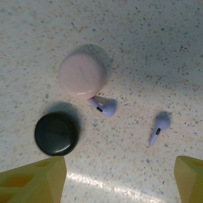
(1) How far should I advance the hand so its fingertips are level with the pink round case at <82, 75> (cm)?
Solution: 9.3 centimetres.
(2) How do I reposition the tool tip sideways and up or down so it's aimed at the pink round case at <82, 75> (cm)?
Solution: 3.7 centimetres to the left, 2.3 centimetres up.
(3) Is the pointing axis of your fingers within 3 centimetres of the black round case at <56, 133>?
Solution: No.
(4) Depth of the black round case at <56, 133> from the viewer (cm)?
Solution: 17.2 centimetres.
